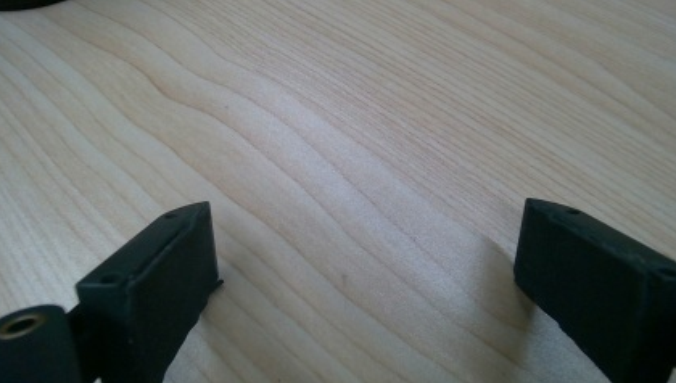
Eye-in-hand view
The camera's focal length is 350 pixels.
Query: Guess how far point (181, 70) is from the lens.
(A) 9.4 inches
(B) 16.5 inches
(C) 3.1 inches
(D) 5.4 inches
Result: D
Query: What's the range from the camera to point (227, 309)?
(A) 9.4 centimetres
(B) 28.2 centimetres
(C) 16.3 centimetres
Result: A
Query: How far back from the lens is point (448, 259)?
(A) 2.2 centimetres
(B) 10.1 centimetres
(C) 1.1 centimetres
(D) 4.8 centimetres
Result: B
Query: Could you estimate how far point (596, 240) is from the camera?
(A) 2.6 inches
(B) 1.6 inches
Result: A
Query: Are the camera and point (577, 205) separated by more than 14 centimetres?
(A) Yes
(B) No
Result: B
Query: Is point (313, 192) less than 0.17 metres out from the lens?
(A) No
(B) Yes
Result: B
